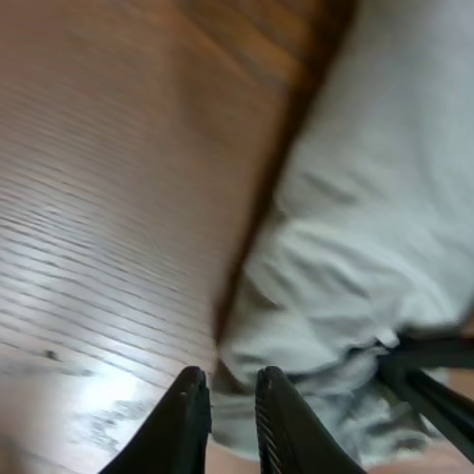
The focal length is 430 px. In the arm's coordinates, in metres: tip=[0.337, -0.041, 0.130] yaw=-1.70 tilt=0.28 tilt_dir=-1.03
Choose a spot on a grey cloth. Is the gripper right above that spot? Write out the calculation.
Grey cloth: pixel (469, 79)
Spot straight below the gripper: (173, 228)
Error right in the picture ≈ 0.142 m
Error up in the picture ≈ 0.076 m
Picture right, in the arm's axes = (cos(yaw), sin(yaw)) = (cos(-1.70), sin(-1.70)) = (-0.129, -0.992)
Picture up, in the arm's axes = (-sin(yaw), cos(yaw)) = (0.992, -0.129)
Move = error right × picture right + error up × picture up = 0.142 × (-0.129, -0.992) + 0.076 × (0.992, -0.129) = (0.057, -0.151) m
Target = tip + move = (0.337, -0.041) + (0.057, -0.151) = (0.394, -0.192) m
Distance to move = √(0.057² + (-0.151)²) = 0.161 m
Lined up (within 0.02 m)? 0.161 ≥ 0.02, so no
